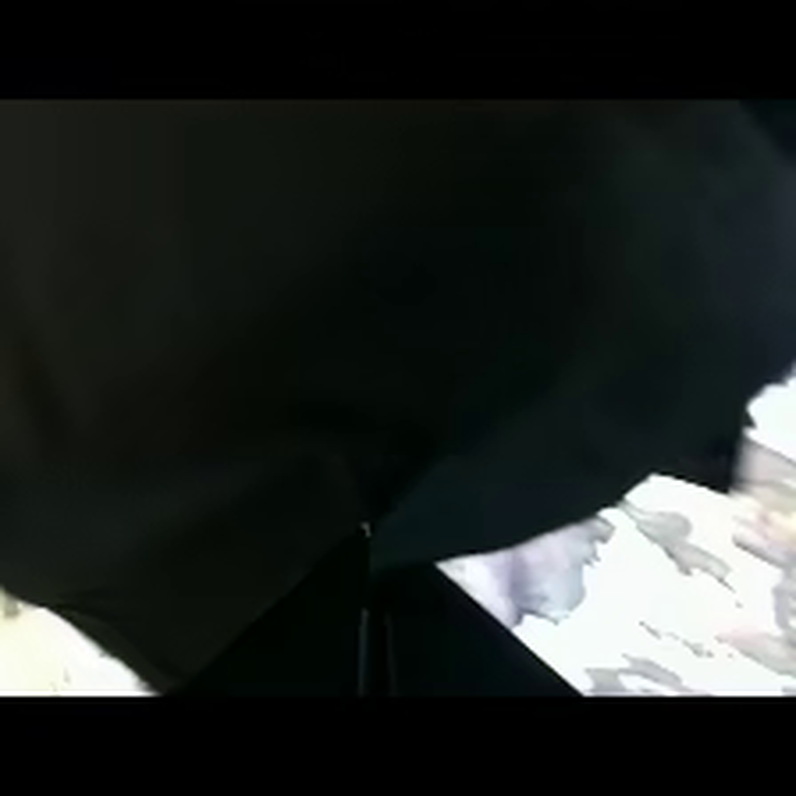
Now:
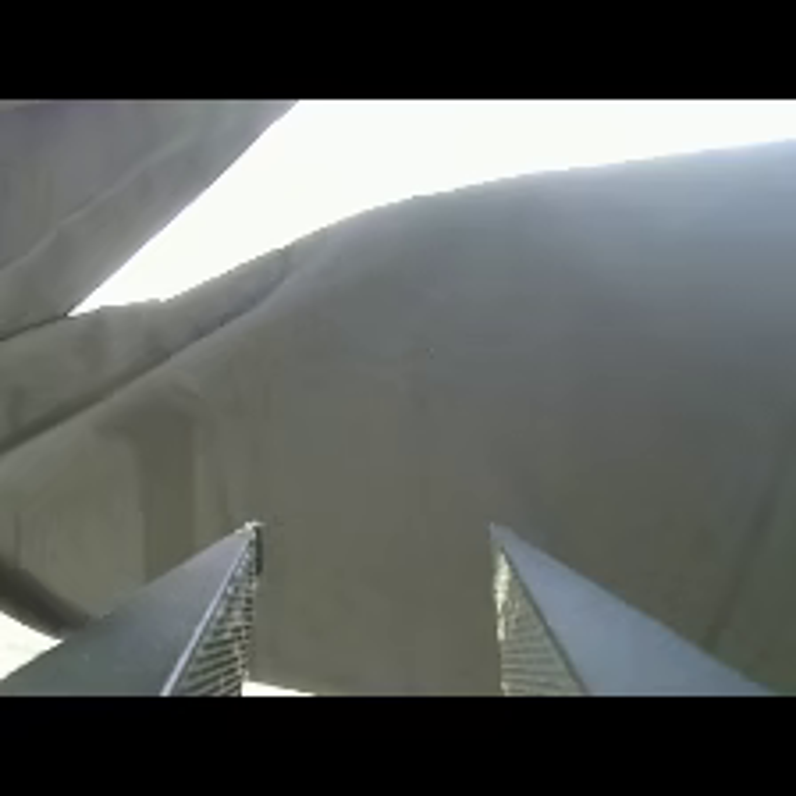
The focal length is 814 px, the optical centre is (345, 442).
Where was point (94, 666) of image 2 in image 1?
on the gripper
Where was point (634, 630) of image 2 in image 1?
on the gripper
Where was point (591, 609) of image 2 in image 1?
on the gripper
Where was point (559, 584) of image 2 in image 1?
on the gripper
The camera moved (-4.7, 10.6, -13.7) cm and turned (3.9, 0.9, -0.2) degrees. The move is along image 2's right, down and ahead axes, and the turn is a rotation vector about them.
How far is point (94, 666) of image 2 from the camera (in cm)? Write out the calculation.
Same point in image 1: it moves with the camera, so can't triangulate
Depth: about 13.0 cm
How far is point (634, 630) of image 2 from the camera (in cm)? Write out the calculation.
Same point in image 1: it moves with the camera, so can't triangulate
Depth: about 14.1 cm
